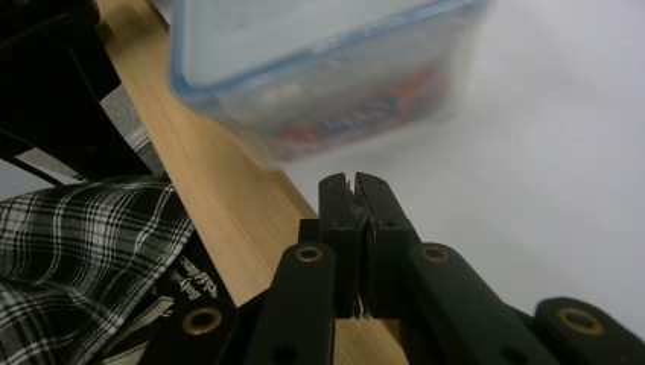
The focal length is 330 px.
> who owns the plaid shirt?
Can't tell who owns it from the photo.
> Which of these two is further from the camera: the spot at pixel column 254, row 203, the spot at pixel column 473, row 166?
spot at pixel column 254, row 203
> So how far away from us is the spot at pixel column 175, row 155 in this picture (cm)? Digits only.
22.8
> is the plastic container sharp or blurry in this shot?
blurry, looks like motion blur
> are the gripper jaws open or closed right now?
The jaws look closed, or very nearly so.
